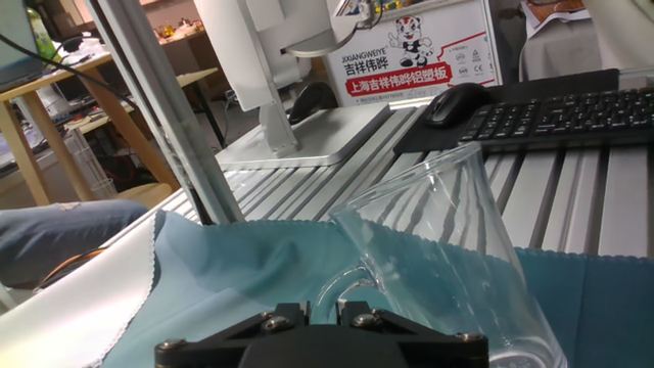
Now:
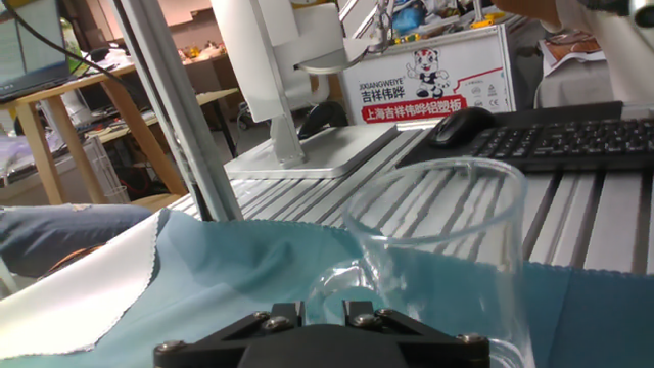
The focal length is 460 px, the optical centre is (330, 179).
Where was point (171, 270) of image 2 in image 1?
[172, 275]
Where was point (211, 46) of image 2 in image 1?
[184, 24]
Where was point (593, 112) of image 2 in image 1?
[589, 83]
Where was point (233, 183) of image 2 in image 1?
[227, 175]
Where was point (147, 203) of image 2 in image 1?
[136, 194]
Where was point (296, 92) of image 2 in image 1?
[284, 77]
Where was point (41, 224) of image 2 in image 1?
[30, 227]
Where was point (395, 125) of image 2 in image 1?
[387, 104]
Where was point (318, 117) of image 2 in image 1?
[307, 99]
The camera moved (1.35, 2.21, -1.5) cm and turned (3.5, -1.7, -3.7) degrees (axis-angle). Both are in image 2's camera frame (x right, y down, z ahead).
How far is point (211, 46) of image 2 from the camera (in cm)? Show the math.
Same point in image 1: (184, 24)
Lens distortion: small
With the camera's turn undone = (184, 24) rotated by (-3.5, 1.7, 3.7) degrees = (211, 48)
Parallax in y = 48 - 46 = 2 px, too small to triangulate
Depth: about 499.5 cm
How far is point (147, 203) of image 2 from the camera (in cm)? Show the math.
Same point in image 1: (136, 194)
Lens distortion: small
With the camera's turn undone = (136, 194) rotated by (-3.5, 1.7, 3.7) degrees = (150, 210)
Parallax in y = 210 - 203 = 7 px, too small to triangulate
Depth: about 161.1 cm
